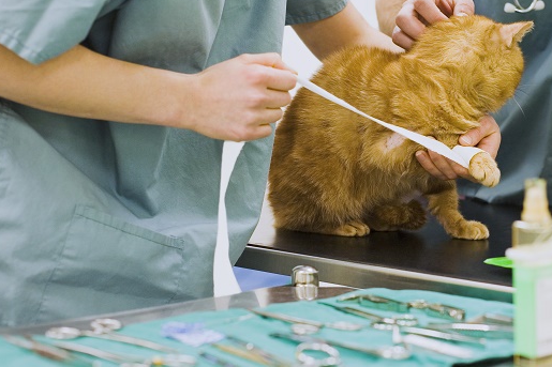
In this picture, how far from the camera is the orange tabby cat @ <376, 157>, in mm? 1294 millimeters
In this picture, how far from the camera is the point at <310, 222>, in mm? 1373 millimeters
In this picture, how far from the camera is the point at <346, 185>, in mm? 1345 millimeters
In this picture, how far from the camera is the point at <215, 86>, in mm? 1058 millimeters
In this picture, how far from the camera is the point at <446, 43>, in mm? 1338 millimeters
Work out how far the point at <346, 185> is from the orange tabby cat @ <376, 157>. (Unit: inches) 2.6 inches
